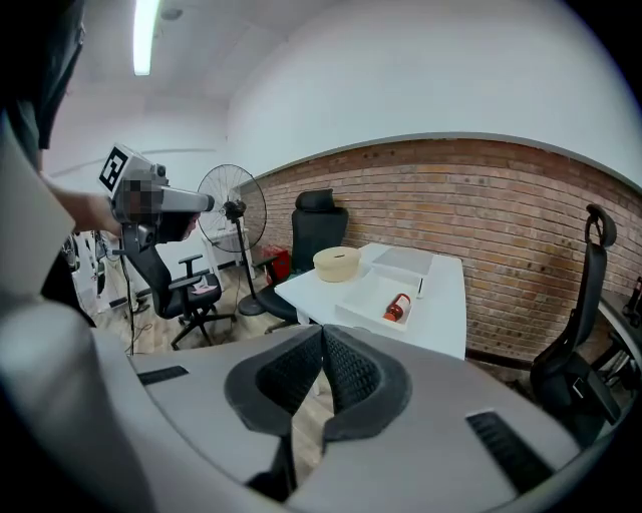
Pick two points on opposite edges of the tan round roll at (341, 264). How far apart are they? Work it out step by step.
Physical span ≈ 18.1 cm
Edge pixels: (314, 264), (358, 264)
Apparent span = 358 − 314 = 44 px
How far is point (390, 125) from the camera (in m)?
0.679
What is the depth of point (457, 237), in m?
0.728
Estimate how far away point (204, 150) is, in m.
1.968
